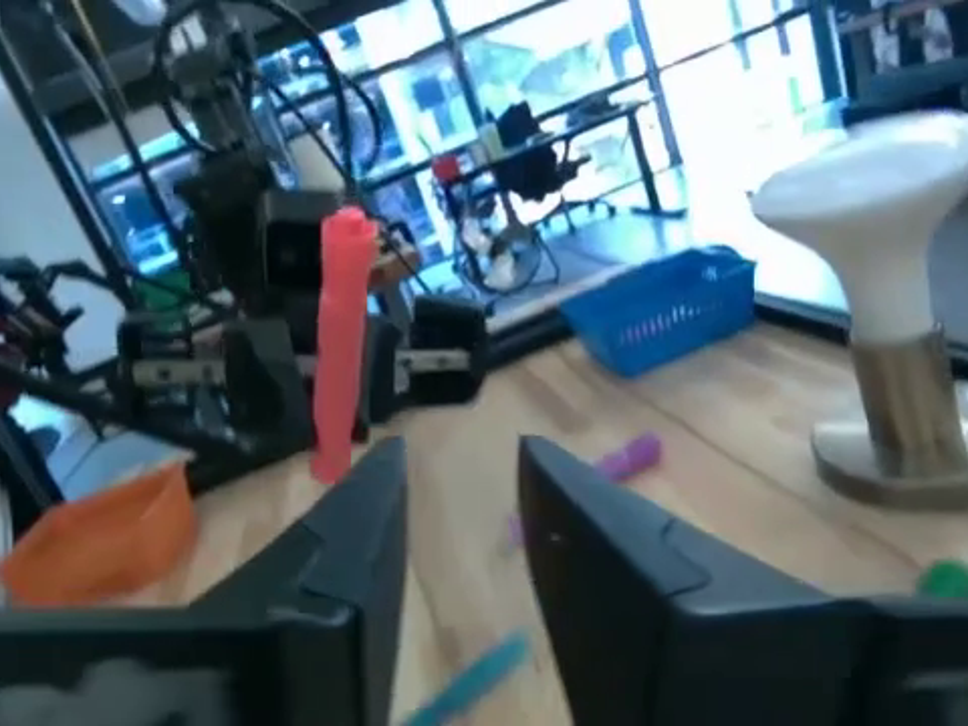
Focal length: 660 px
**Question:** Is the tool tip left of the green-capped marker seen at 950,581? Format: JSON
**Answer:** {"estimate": true}

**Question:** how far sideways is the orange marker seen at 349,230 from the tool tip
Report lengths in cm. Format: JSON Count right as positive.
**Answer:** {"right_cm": -2.7}

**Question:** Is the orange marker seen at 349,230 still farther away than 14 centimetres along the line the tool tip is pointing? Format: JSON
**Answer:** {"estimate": false}

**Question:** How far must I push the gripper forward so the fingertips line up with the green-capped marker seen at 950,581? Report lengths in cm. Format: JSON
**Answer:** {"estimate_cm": 11.9}

